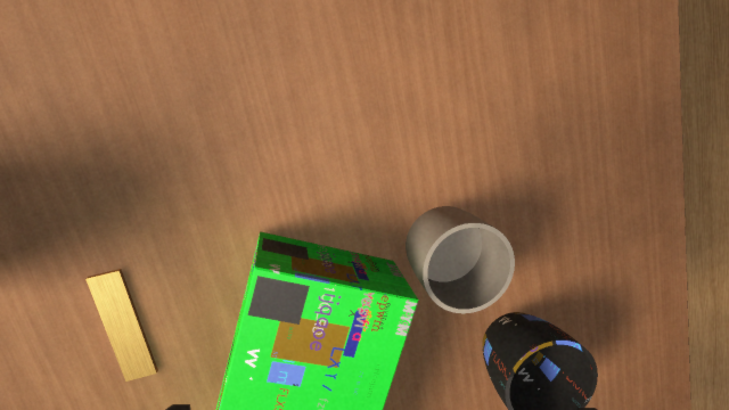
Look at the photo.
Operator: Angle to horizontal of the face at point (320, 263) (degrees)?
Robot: Approx. 90 degrees
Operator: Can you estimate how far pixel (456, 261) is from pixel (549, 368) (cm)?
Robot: Approx. 10 centimeters
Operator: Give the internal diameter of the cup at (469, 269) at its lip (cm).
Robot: Approx. 5 centimeters
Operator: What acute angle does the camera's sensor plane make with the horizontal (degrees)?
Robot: Approx. 17 degrees
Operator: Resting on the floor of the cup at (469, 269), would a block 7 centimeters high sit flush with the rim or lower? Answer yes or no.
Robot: No
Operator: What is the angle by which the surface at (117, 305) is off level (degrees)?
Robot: Approx. 0 degrees
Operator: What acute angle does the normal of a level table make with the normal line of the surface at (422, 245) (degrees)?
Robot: Approx. 89 degrees
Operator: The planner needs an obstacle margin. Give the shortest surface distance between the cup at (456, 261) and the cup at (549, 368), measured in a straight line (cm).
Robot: Approx. 3 centimeters
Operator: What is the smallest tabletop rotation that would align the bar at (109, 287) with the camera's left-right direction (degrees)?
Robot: Approx. 79 degrees
